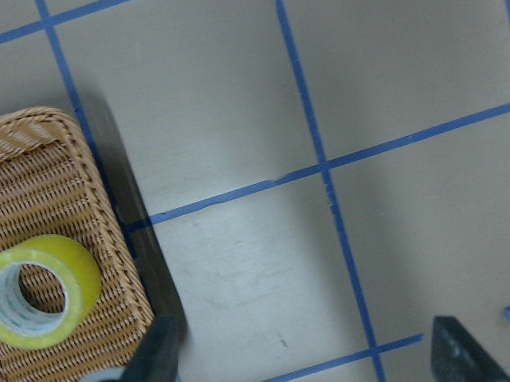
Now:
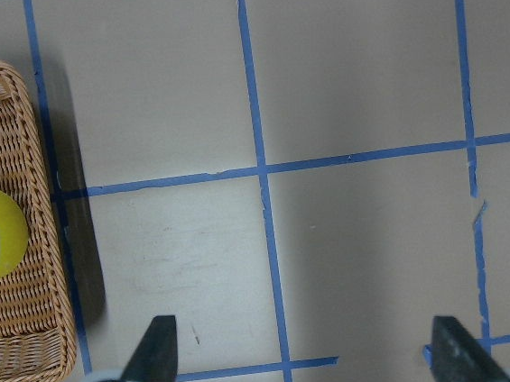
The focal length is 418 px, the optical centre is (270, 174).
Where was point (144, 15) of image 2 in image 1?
[177, 29]
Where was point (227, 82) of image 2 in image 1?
[273, 84]
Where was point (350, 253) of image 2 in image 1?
[423, 233]
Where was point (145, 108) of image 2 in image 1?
[194, 125]
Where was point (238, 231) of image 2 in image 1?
[309, 231]
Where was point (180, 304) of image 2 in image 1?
[261, 313]
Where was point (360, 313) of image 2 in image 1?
[441, 289]
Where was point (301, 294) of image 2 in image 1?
[381, 281]
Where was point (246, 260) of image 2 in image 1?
[321, 258]
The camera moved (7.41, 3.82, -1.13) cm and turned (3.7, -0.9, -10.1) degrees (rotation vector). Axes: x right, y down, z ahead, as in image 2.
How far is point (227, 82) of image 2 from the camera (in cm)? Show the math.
Same point in image 1: (273, 84)
Lens distortion: small
With the camera's turn undone = (273, 84) rotated by (-3.7, 0.9, 10.1) degrees = (293, 114)
Shift in x = 293 - 227 = 66 px
Pixels from centre = 293 - 270 = 23 px
Depth = (focal length * move right - pixels from centre * move ahead) / shift = (418 * 7.41 - 23 * (-1.13)) / 66 = (3097.38 - (-25.99)) / 66 = 3123.37 / 66 = 47.3 cm
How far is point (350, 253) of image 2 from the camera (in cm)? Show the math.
Same point in image 1: (423, 233)
Lens distortion: small
With the camera's turn undone = (423, 233) rotated by (-3.7, 0.9, 10.1) degrees = (417, 288)
Shift in x = 417 - 350 = 67 px
Pixels from centre = 417 - 270 = 147 px
Depth = (focal length * move right - pixels from centre * move ahead) / shift = (418 * 7.41 - 147 * (-1.13)) / 67 = (3097.38 - (-166.11)) / 67 = 3263.49 / 67 = 48.7 cm
